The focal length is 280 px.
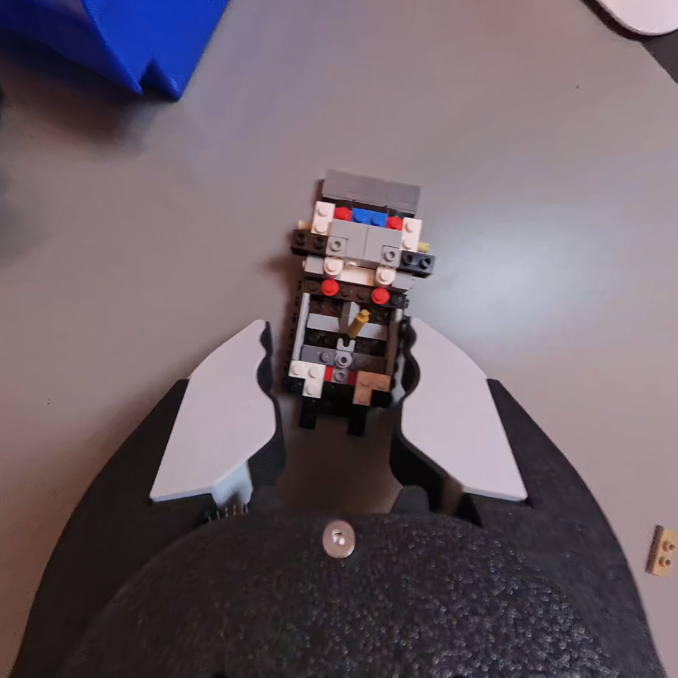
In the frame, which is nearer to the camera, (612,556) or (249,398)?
(612,556)

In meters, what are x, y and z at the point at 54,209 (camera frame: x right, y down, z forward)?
(-0.143, -0.065, 0.143)

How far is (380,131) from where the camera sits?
15.1 cm

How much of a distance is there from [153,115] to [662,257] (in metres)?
0.281

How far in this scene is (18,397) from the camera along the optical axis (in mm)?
140

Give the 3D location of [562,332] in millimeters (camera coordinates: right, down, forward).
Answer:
(120, -4, 152)

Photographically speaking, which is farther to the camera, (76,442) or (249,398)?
(76,442)

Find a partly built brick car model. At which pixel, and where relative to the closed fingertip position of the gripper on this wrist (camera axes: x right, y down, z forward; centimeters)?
(363, 256), offset (1.1, -2.8, -1.9)

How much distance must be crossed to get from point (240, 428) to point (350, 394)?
0.231 feet

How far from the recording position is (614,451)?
152 mm

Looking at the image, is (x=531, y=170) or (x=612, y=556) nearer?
(x=612, y=556)

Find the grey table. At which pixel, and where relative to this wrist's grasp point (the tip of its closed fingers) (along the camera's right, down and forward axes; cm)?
(532, 183), offset (10.4, -7.6, 0.9)

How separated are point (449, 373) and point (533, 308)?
0.094 meters

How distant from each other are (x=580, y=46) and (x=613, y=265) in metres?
0.121

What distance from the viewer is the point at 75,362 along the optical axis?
5.59 inches

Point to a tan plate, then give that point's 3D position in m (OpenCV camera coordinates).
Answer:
(662, 554), at (0.169, 0.112, 0.148)

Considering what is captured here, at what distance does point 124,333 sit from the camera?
143 millimetres

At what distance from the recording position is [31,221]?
0.142 m

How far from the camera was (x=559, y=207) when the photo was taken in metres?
0.154

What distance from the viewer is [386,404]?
0.135m
